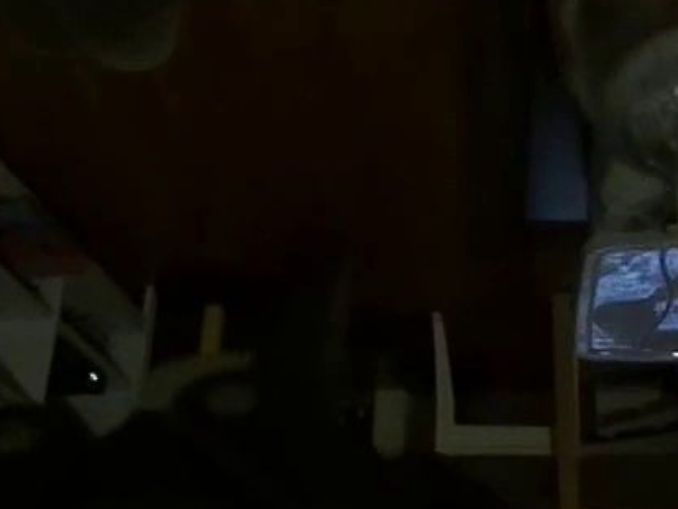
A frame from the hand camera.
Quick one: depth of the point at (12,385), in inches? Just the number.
110.6
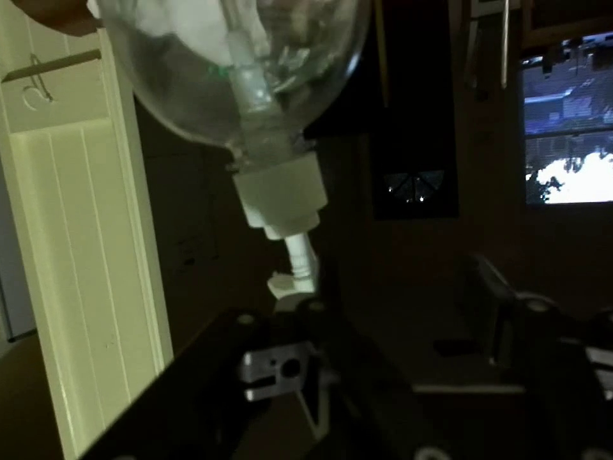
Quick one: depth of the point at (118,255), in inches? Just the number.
30.3
